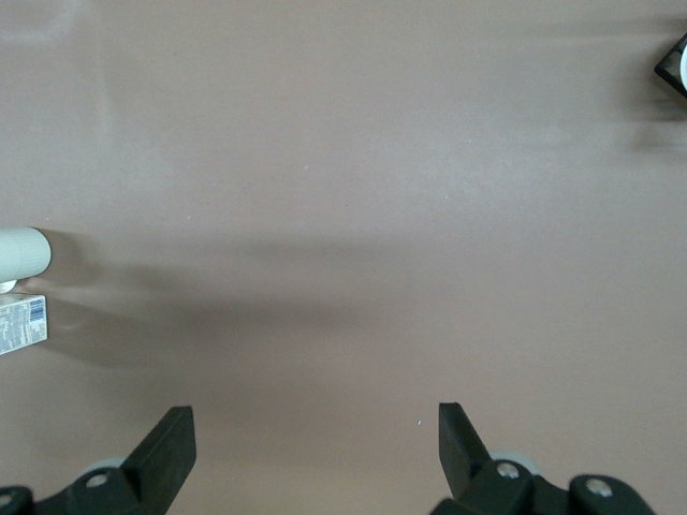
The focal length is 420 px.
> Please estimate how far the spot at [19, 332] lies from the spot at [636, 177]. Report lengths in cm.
86.2 centimetres
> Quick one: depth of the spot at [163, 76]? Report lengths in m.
0.571 metres
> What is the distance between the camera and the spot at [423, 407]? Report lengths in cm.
59.1 centimetres
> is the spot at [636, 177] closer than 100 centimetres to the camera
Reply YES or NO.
YES
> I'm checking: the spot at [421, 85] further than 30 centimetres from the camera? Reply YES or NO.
YES
